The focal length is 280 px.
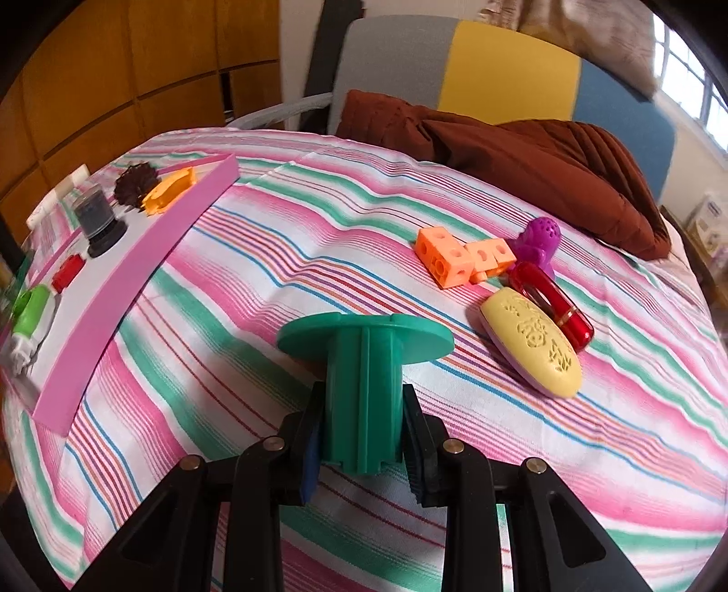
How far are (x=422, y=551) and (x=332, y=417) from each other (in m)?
0.071

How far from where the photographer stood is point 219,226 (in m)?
0.200

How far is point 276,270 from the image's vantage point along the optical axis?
7.05 inches

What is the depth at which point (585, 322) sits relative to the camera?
13.5 cm

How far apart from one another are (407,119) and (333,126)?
68.5 centimetres

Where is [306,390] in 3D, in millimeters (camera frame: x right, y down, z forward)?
(-25, 33, 123)

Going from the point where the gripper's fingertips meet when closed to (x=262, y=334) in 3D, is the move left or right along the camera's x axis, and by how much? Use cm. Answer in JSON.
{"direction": "left", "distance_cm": 5.3}

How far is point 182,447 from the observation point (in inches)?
3.96

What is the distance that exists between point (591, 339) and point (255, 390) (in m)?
0.195

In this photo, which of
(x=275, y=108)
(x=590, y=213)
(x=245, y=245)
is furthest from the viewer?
(x=275, y=108)

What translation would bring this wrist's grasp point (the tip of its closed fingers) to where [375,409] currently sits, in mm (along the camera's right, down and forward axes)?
(3, -7, -42)

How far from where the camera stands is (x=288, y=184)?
241 millimetres

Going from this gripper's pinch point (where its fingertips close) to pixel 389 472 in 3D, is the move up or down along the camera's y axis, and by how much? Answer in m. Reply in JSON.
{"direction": "down", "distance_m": 0.027}

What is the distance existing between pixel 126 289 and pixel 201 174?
186 mm

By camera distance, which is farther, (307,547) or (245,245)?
(245,245)

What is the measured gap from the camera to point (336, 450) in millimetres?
83

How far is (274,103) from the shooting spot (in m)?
1.048

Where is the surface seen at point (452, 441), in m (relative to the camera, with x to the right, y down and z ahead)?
(0.028, 0.038, 0.077)

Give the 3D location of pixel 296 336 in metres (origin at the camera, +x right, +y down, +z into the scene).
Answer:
(-0.025, 0.007, 0.104)

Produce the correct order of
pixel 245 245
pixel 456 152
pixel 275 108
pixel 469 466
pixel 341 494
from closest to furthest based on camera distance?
pixel 469 466, pixel 341 494, pixel 245 245, pixel 456 152, pixel 275 108

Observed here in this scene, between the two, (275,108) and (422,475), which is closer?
(422,475)

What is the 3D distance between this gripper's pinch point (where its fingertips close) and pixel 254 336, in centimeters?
6.6

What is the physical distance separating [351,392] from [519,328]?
0.093 meters

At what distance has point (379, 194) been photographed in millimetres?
245

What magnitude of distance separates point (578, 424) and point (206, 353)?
0.219 metres

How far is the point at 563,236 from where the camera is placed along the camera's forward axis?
22.7 cm

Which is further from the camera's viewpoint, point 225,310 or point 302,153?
point 302,153
